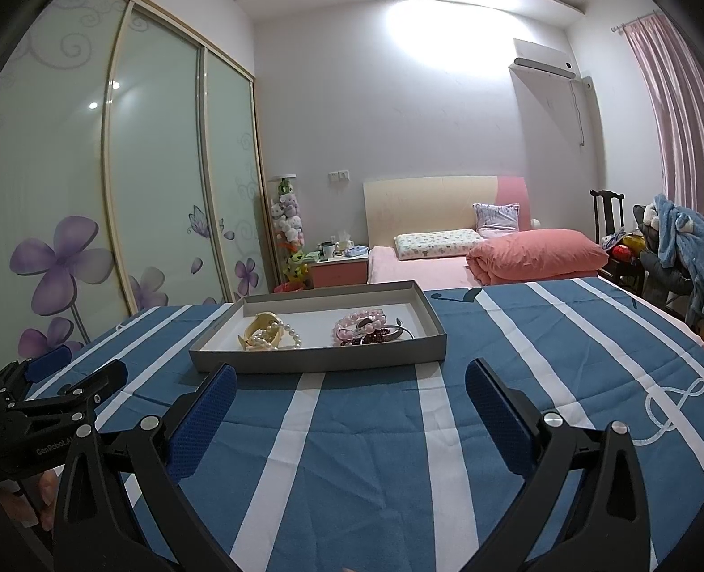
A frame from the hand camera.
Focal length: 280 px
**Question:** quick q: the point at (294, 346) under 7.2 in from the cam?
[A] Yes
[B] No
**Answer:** [B]

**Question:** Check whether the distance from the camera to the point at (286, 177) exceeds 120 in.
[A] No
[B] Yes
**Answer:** [A]

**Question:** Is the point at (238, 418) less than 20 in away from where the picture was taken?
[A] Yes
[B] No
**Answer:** [A]

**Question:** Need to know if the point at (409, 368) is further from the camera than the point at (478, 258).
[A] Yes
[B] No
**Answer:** [B]

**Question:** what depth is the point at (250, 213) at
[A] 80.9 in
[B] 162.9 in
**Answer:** [A]

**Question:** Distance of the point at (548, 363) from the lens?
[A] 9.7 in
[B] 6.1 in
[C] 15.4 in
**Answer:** [A]

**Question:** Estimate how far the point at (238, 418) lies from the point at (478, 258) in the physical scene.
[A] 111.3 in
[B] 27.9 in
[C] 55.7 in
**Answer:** [C]

